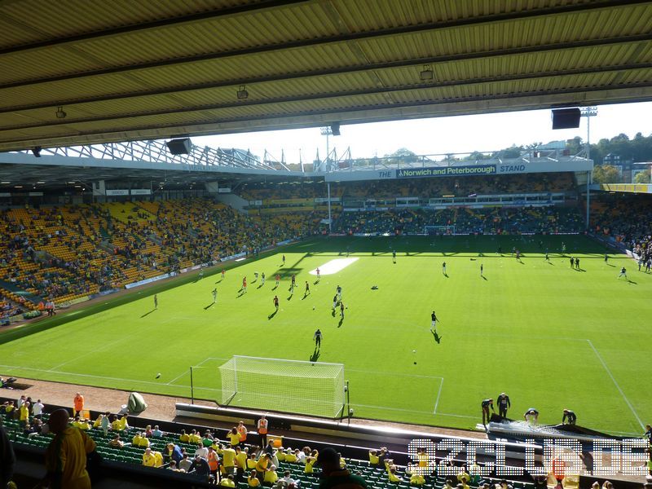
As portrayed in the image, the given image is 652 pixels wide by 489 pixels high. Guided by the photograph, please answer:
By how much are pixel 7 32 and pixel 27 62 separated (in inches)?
57.4

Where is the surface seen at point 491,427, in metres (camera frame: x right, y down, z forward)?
(4.84, 5.34, 13.27)

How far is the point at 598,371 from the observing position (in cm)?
1755

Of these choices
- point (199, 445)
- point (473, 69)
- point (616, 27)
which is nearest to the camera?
point (616, 27)

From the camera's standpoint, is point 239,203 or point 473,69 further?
point 239,203

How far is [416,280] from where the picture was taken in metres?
35.3

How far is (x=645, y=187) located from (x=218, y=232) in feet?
156

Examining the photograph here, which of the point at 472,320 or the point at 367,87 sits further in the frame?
the point at 472,320

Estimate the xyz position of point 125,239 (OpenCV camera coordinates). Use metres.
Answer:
(-20.45, -0.54, 46.41)

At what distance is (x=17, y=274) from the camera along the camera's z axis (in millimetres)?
34062

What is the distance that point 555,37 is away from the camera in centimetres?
726

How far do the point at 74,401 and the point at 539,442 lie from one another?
48.9ft

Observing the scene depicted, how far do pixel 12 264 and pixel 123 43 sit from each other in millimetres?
34399

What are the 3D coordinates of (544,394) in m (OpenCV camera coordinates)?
(7.64, 5.22, 15.86)

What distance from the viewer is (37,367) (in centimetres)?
2089

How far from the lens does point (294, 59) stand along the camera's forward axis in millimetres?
8375

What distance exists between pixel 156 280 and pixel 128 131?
99.1 ft

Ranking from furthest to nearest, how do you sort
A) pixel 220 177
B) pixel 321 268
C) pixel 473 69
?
1. pixel 220 177
2. pixel 321 268
3. pixel 473 69

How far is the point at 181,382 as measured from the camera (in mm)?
18547

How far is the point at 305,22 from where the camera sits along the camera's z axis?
273 inches

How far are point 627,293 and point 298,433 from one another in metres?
24.5

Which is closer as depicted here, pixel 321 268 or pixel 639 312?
pixel 639 312

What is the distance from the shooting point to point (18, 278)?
3356 cm
